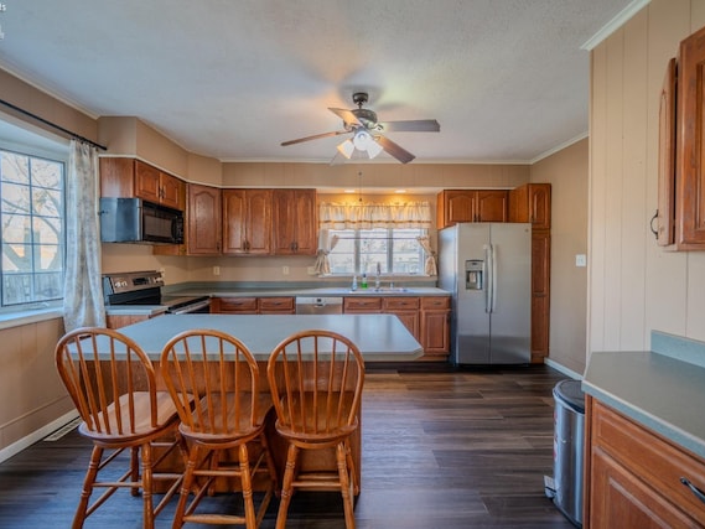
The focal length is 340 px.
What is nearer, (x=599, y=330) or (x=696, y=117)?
(x=696, y=117)

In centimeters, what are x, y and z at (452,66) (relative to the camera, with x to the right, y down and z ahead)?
(65, -129, 220)

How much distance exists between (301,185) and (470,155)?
2167 mm

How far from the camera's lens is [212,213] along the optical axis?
4313 mm

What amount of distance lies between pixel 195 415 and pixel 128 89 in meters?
2.45

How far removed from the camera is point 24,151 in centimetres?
263

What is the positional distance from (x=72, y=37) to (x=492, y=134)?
3374mm

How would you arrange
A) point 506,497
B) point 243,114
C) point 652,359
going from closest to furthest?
point 652,359 < point 506,497 < point 243,114

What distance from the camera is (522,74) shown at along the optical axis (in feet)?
7.54

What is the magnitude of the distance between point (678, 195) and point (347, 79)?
6.46 ft

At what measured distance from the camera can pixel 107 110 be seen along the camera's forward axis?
2960mm

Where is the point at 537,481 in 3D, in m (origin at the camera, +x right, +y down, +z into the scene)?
(1.10, 1.29, 2.02)

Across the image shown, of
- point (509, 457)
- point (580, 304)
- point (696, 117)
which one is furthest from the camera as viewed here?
point (580, 304)

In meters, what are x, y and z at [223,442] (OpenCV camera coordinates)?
(-0.55, 0.76, 1.45)

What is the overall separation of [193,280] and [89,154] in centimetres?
206

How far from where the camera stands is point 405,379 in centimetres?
368

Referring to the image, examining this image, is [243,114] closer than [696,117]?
No

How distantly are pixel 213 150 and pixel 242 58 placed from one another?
2159 mm

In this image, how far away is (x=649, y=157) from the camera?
1588 millimetres

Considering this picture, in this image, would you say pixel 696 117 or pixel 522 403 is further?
pixel 522 403

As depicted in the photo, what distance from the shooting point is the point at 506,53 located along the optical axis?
206cm

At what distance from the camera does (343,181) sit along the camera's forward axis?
4.49 metres

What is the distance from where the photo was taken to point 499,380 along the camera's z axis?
11.9 ft
